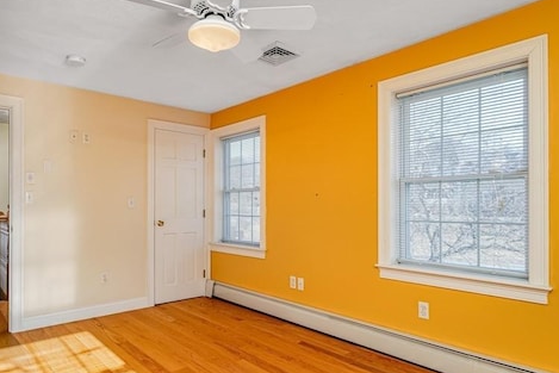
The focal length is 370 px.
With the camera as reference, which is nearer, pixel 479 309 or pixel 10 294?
pixel 479 309

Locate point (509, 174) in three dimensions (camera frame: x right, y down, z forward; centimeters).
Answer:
(145, -7, 256)

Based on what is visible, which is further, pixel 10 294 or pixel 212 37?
pixel 10 294

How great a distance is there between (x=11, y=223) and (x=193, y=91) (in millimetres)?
2189

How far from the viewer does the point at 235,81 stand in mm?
3674

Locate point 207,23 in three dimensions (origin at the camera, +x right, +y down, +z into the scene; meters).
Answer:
(-0.37, -0.82, 1.89)

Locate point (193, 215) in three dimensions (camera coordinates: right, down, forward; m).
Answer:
(-1.10, 0.37, 4.61)

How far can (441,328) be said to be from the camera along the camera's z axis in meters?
2.72

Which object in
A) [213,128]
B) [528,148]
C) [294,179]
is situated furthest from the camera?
[213,128]

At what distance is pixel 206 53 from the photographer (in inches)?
117

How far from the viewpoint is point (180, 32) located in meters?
2.51

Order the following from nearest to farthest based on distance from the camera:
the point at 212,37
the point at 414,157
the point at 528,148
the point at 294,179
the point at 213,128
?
the point at 212,37 → the point at 528,148 → the point at 414,157 → the point at 294,179 → the point at 213,128

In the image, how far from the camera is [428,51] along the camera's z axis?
2921 millimetres

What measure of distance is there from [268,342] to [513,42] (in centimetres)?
277

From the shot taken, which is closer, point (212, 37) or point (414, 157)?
point (212, 37)

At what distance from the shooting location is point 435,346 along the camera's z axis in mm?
2729

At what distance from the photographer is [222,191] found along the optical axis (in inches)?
189

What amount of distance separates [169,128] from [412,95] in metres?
2.70

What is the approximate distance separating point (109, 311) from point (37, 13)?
288 centimetres

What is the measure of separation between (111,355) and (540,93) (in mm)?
3429

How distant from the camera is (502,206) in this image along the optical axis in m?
2.61

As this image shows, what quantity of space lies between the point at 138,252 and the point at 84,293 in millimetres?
720

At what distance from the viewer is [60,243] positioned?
3.46 meters
